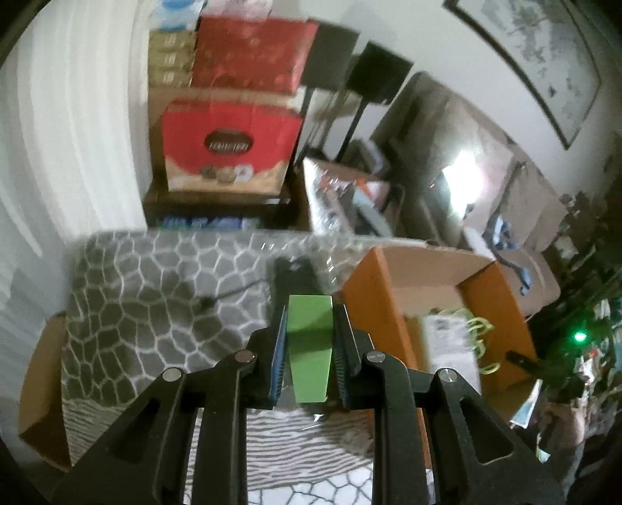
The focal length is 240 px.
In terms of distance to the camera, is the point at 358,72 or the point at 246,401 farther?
the point at 358,72

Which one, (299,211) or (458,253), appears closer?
(458,253)

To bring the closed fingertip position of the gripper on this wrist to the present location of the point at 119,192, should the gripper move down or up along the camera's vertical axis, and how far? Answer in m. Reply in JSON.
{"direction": "up", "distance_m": 0.151}

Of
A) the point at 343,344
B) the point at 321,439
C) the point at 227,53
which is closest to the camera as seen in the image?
the point at 343,344

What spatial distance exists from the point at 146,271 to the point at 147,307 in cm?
4.9

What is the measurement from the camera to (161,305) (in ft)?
0.77

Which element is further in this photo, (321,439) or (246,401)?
(321,439)

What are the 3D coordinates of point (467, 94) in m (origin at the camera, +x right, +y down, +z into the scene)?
(0.808, -0.795, 0.824)

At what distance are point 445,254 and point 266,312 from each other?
25.9 centimetres

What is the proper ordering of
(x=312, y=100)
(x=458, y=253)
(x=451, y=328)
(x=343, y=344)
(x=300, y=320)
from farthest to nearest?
1. (x=312, y=100)
2. (x=458, y=253)
3. (x=451, y=328)
4. (x=300, y=320)
5. (x=343, y=344)

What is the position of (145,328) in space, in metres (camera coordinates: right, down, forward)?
(-0.182, 0.087, 0.213)

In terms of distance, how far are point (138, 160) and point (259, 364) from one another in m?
0.64

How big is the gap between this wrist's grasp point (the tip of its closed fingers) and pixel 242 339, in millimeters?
150

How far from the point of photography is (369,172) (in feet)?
3.06

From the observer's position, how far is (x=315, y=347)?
0.11m

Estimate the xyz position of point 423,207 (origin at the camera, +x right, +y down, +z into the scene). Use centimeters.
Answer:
(36.7, -13.8, 70.2)

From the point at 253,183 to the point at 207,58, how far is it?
0.37 metres

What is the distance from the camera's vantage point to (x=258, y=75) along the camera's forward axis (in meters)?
0.46

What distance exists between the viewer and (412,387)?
0.06 metres

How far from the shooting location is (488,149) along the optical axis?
80.5 cm

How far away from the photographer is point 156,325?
22.1 cm

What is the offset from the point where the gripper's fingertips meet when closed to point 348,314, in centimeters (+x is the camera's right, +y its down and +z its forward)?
(5.1, 4.6, 16.6)

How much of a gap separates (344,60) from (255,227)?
0.58 meters

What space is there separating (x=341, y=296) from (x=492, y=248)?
105.8cm

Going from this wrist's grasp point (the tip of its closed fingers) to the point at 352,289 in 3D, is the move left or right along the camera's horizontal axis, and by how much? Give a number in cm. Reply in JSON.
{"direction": "right", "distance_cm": 5.5}

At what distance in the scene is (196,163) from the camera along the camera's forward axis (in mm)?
527

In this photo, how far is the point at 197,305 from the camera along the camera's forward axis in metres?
0.25
